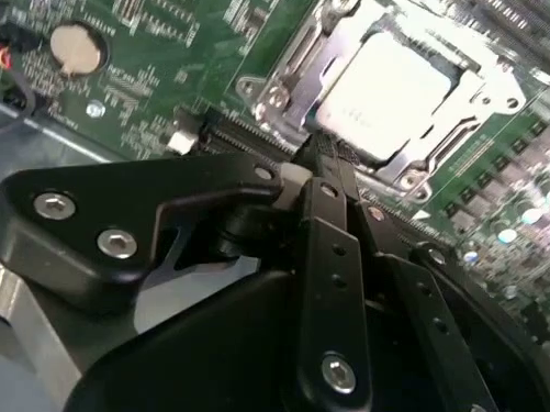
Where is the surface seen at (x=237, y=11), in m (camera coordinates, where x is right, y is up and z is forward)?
(-0.014, 0.074, 0.163)

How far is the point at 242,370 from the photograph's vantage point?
0.216 ft

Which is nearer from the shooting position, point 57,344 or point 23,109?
point 57,344

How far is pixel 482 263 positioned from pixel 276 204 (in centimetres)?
15.7

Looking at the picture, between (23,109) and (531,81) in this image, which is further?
(23,109)

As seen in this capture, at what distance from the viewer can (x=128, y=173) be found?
0.088 m

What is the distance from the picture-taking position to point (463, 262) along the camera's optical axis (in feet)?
0.696

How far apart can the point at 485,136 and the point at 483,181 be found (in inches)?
0.85

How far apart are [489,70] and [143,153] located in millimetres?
154

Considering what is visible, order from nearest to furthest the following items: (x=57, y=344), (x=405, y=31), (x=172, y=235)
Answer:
(x=57, y=344) → (x=172, y=235) → (x=405, y=31)

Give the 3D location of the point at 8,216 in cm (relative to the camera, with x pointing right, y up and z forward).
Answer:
(-4.0, -0.2, 6.8)

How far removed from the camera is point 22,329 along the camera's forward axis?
0.240 ft

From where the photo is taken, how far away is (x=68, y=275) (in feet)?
0.222

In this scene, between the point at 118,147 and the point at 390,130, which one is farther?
the point at 118,147

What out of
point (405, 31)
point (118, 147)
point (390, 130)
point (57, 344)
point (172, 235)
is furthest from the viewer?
point (118, 147)

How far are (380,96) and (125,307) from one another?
0.130 m

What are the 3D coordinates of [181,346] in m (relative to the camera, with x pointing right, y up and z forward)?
(-0.014, -0.020, 0.065)

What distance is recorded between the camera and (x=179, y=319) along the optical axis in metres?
0.070

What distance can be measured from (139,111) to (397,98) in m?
0.111

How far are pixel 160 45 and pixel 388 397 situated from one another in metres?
0.155

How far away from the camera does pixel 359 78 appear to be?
0.165 meters

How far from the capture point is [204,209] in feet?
0.313

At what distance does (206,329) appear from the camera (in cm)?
7.0
